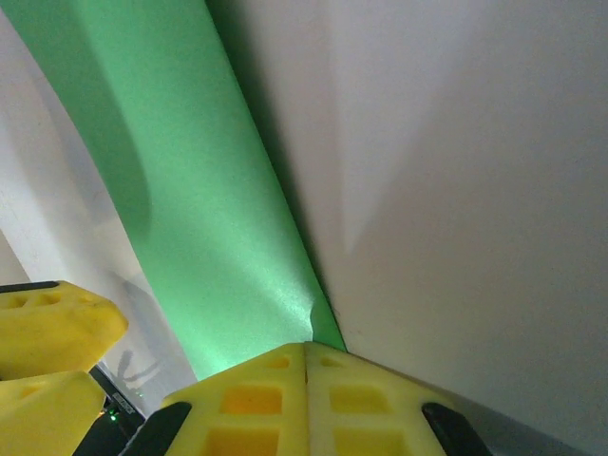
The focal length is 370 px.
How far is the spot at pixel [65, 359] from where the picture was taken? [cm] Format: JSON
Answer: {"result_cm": 15.4}
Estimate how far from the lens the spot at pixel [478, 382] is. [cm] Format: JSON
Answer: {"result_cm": 6.2}
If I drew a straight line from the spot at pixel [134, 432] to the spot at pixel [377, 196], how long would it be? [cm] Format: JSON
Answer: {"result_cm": 43.7}
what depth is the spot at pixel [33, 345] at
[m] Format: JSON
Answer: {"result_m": 0.149}
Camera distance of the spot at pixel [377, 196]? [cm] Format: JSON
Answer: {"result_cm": 6.0}
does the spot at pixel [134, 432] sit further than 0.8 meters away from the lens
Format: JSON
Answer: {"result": false}
